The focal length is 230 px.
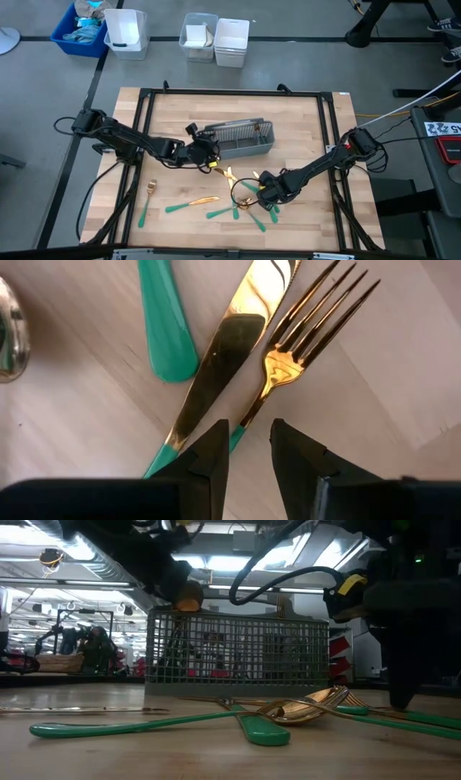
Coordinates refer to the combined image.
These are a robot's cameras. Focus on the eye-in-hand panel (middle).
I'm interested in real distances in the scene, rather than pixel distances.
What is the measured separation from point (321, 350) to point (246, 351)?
0.116 ft

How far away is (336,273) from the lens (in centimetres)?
10.4

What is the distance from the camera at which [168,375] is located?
11.0cm

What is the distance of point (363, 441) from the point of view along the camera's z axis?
119mm

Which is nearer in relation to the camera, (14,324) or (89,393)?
(14,324)

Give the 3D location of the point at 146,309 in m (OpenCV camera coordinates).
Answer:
(-0.038, -0.036, 0.106)

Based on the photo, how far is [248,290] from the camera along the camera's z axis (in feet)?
0.339

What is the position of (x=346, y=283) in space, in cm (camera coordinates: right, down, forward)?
(5.3, -4.7, 10.5)

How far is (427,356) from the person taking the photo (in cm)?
11.1

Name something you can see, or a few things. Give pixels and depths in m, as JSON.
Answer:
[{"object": "gold fork", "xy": [283, 368], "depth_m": 0.110}, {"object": "gold knife", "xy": [226, 358], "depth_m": 0.109}]

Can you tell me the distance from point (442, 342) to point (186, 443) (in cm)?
13.3

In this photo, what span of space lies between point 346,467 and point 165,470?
0.158 feet

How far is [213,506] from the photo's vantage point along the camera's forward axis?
0.202ft

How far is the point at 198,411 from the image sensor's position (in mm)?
114

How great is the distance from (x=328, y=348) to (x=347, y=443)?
0.050m

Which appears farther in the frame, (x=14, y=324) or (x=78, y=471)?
(x=78, y=471)

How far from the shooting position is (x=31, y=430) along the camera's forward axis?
0.383 ft
